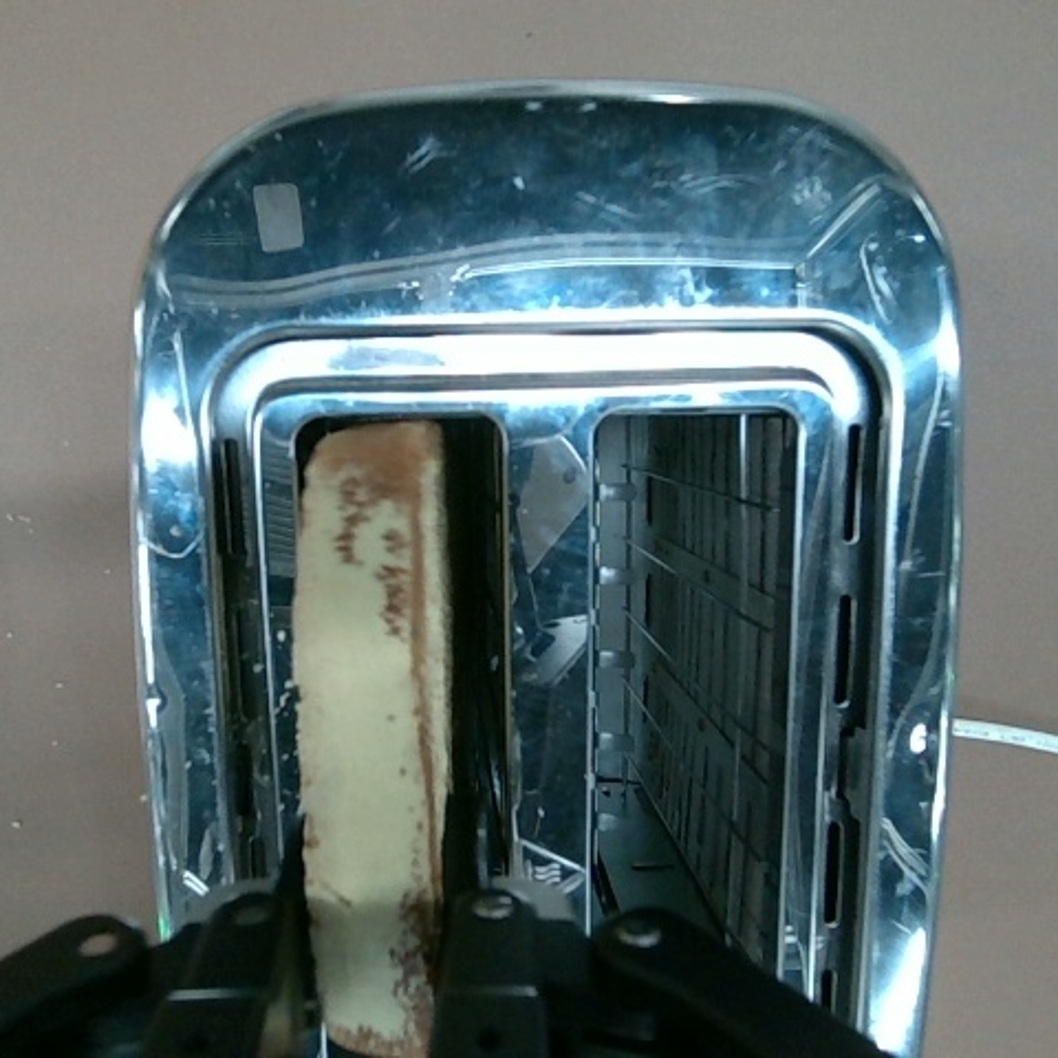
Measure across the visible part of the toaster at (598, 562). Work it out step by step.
Real size ≈ 15.0 cm
Edges: (134, 543), (958, 577)
Apparent size = √((958 - 134)² + (577 - 543)²) = 825 px
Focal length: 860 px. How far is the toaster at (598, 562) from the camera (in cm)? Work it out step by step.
Distance = focal length × real size / apparent size = 860 × 15.0 / 825 = 15.6 cm
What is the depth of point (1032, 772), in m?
0.349
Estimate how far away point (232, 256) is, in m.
0.143
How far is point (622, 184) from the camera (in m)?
0.141
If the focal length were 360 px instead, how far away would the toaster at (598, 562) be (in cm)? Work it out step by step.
Distance = focal length × real size / apparent size = 360 × 15.0 / 825 = 6.5 cm
